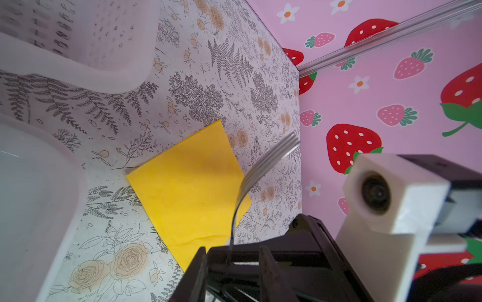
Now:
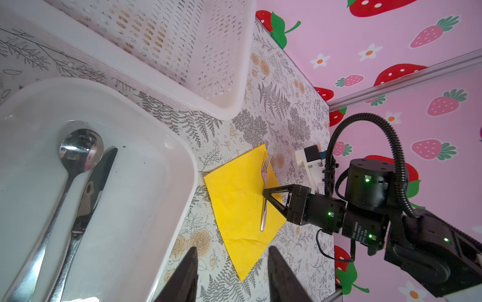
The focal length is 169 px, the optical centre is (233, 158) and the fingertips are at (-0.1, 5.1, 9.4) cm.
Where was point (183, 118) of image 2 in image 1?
[77, 92]
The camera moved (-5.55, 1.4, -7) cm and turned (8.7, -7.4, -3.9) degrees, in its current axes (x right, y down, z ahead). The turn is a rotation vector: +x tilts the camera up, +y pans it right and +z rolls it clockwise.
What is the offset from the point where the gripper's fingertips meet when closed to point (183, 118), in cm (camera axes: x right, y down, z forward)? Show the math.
In image 1: (77, 92)
Lens distortion: small
With the camera's turn undone = (77, 92) rotated by (-8.7, 7.4, 3.9) degrees = (122, 117)
Parallax in x = 122 - 183 = -61 px
Pixels from centre = 122 - 233 = -111 px
Depth = (focal length · move right - pixels from centre · move ahead) / parallax = (169 · (-5.55) - (-111) · (-7)) / (-61) = (-937.95 - 777) / (-61) = -1714.95 / (-61) = 28.1 cm
Right of the camera ≈ -8.5 cm
Down from the camera ≈ -6.2 cm
Offset = (right, down, depth) - fingertips = (-8.5, -6.2, 28.1) - (-0.1, 5.1, 9.4) = (-8.4, -11.3, 18.7) cm
Between the fingers? no
